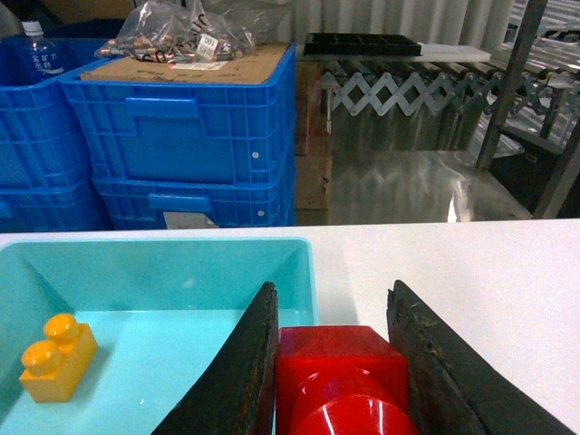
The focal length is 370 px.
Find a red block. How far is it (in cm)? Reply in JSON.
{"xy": [341, 367], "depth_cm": 7.8}
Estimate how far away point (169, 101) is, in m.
0.51
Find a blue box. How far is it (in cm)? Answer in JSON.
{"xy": [308, 272], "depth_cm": 34.3}
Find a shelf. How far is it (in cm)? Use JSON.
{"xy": [513, 86], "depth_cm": 115.7}
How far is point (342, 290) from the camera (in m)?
0.46
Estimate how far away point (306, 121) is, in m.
0.95
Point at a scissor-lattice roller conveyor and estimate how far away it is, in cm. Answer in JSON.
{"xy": [408, 86], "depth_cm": 138.8}
